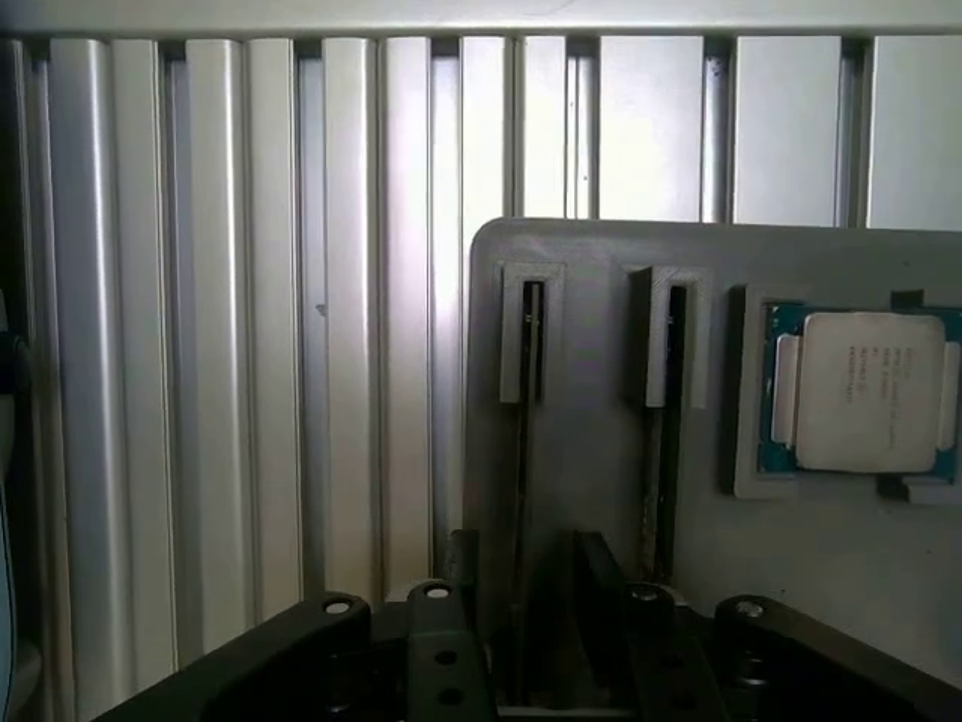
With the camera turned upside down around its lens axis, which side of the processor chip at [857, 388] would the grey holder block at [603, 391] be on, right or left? right
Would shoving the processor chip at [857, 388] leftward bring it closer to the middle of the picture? yes
